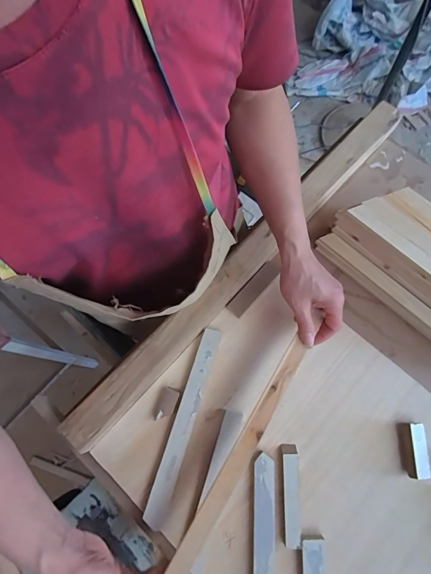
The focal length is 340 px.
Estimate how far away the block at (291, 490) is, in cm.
49.4
